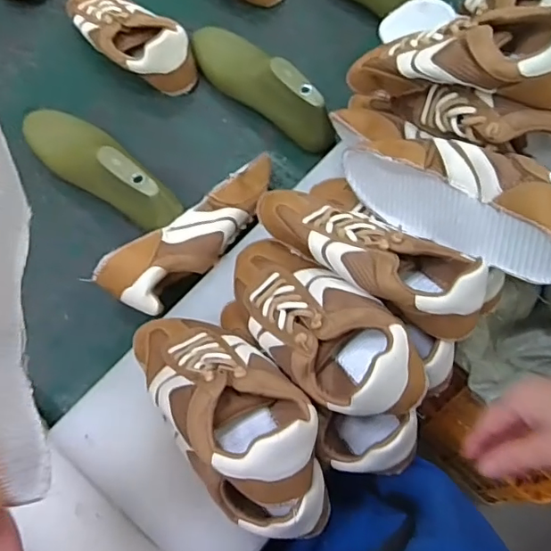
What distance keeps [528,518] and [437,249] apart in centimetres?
93.8

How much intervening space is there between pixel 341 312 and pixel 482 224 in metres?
0.15

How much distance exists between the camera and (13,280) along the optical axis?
363 mm

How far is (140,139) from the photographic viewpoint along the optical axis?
0.77 metres

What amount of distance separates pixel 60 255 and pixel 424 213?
0.47 meters

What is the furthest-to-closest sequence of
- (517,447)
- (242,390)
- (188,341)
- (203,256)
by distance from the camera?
(203,256), (188,341), (242,390), (517,447)

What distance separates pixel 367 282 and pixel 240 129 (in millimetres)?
382

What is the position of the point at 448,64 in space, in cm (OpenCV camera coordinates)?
(15.6, -18.7, 47.4)

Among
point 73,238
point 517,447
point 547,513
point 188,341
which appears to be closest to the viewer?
point 517,447

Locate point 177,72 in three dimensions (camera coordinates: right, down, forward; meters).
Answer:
(-0.130, -0.274, 0.768)

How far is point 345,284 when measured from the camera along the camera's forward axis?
0.49 meters

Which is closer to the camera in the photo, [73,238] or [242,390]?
[242,390]

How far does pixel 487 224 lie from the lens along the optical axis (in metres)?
0.47

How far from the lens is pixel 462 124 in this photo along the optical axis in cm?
49.8

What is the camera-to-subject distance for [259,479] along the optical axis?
39.3 centimetres

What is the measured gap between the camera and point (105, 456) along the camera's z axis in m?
0.54

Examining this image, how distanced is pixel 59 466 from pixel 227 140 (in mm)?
465

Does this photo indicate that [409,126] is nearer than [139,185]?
Yes

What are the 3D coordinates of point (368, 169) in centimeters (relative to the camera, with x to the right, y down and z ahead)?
(9.8, -10.8, 54.7)

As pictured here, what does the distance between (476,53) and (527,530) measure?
42.49 inches

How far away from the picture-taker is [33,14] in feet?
2.94

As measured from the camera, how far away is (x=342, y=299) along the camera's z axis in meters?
0.48
